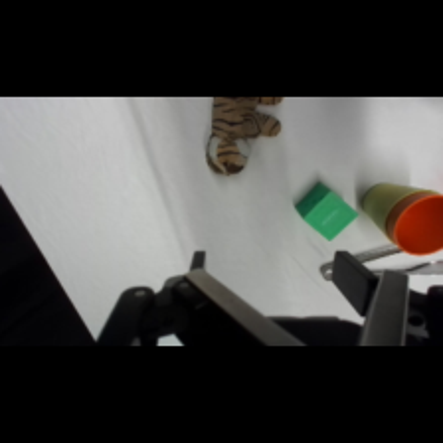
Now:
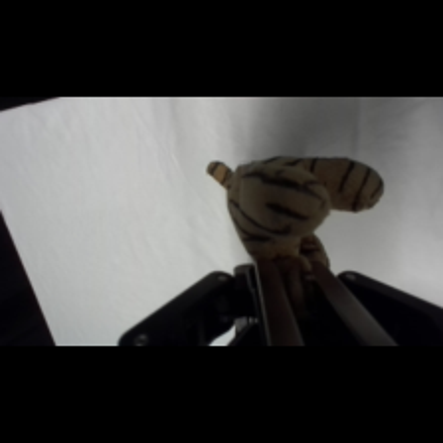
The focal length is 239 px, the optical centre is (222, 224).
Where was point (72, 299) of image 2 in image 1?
[85, 248]
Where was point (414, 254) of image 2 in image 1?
[375, 124]
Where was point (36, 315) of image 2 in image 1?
[46, 277]
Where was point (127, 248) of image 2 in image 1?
[136, 177]
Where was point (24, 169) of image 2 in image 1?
[13, 116]
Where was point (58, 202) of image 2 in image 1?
[56, 146]
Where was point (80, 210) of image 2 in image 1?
[82, 149]
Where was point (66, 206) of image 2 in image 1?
[66, 148]
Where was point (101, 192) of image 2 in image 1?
[103, 125]
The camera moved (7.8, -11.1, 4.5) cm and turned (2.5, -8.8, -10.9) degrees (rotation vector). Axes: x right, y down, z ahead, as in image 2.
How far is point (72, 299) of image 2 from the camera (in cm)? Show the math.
Match in image 1: (85, 248)
Lens distortion: small
Without the rotation = (85, 248) rotated by (-2.5, 8.8, 10.9) degrees = (127, 235)
Disparity in y = 235 - 299 = -64 px
Pixels from centre = 235 - 224 = 11 px
Depth = (focal length × move down - pixels from centre × move ahead) / disparity = (239 × (-11.1) - 11 × 4.5) / (-64) = (-2652.9 - 49.5) / (-64) = -2702.4 / (-64) = 42.2 cm
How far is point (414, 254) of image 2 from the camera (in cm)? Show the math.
Match in image 1: (375, 124)
Lens distortion: small
Without the rotation = (375, 124) rotated by (-2.5, 8.8, 10.9) degrees = (448, 162)
Disparity in y = 162 - 254 = -92 px
Pixels from centre = 162 - 224 = -62 px
Depth = (focal length × move down - pixels from centre × move ahead) / disparity = (239 × (-11.1) - (-62) × 4.5) / (-92) = (-2652.9 - (-279)) / (-92) = -2373.9 / (-92) = 25.8 cm
